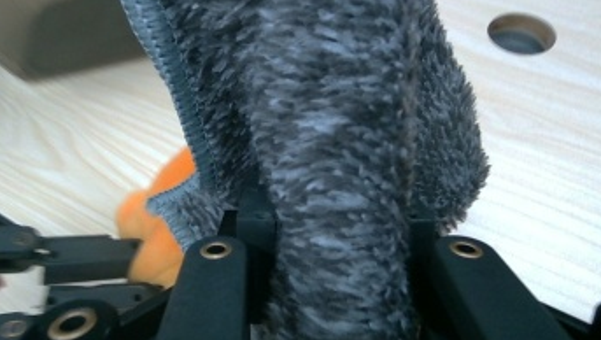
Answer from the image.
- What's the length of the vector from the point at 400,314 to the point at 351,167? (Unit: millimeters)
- about 29 millimeters
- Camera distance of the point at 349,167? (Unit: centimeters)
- about 7.2 centimeters
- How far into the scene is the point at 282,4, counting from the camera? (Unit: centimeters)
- about 7.1 centimeters
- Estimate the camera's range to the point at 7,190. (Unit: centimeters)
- about 27.0 centimeters
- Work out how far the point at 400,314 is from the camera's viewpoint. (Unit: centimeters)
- about 7.3 centimeters
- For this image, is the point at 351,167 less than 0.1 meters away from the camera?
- yes
